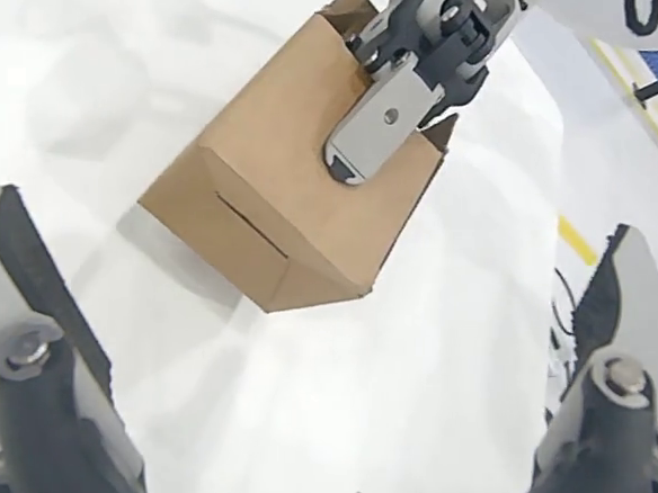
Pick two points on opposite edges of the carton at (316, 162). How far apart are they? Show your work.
Real size ≈ 8.1 cm
Edge pixels: (241, 90), (397, 239)
Size in pixels = √((397 − 241)² + (239 − 90)²) = 216 px
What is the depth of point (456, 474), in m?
0.335
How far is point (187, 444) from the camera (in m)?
0.228
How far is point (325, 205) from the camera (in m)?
0.194
